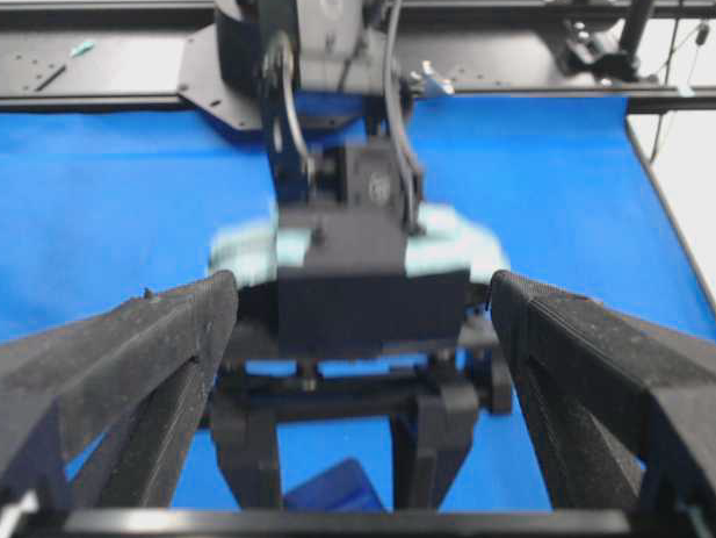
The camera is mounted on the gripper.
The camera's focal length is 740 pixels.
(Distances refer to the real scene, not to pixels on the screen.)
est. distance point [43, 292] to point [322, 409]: 0.348 m
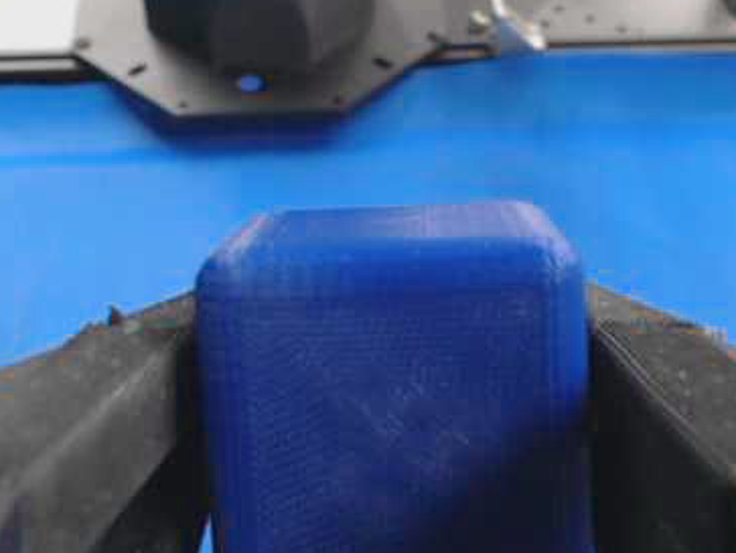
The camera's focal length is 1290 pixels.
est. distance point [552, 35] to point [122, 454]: 0.636 m
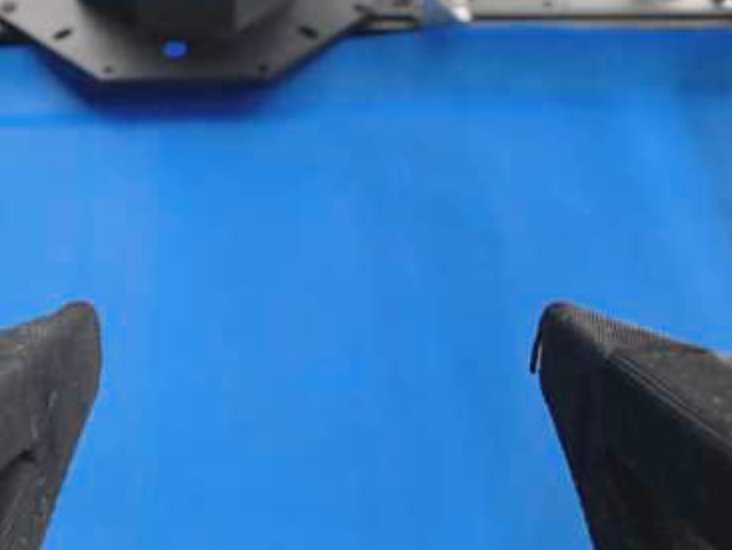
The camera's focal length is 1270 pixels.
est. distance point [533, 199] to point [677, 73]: 0.131 m
